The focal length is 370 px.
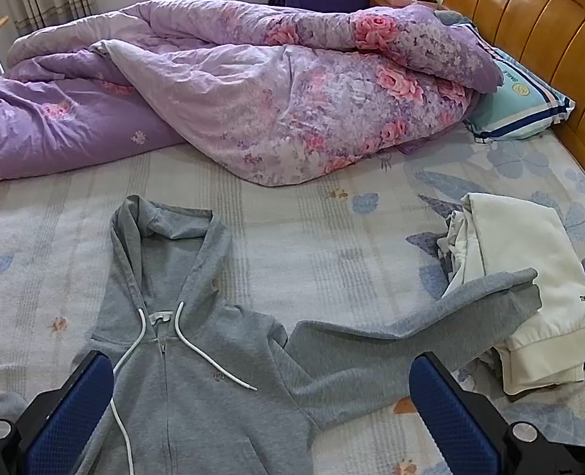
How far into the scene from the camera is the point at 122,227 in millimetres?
634

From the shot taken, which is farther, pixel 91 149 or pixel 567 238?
pixel 91 149

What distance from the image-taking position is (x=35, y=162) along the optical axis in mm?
744

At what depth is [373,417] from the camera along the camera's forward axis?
0.485 metres

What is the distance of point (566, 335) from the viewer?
438mm

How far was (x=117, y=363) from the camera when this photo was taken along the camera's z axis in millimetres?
509

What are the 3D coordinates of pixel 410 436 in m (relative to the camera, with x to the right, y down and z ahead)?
(0.180, 0.289, 0.465)

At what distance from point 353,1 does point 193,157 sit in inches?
55.70

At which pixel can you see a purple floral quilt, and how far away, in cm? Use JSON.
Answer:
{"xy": [234, 98], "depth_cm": 74.5}

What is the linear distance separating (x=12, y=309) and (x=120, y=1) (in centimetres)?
254.0

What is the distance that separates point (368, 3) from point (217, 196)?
155.6 cm

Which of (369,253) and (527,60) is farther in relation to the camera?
(527,60)

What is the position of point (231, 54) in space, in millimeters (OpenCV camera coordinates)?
(-140, -453, 817)

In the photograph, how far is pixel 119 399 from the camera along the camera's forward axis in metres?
0.476

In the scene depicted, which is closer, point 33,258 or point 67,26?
point 33,258

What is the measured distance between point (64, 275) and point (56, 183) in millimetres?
285

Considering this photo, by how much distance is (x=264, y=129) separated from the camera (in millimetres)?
746

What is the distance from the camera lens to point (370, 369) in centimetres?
52.0

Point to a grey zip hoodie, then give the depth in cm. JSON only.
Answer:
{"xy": [192, 400], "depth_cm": 49.3}

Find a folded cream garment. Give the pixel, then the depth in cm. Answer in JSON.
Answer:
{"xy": [553, 262], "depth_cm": 49.9}
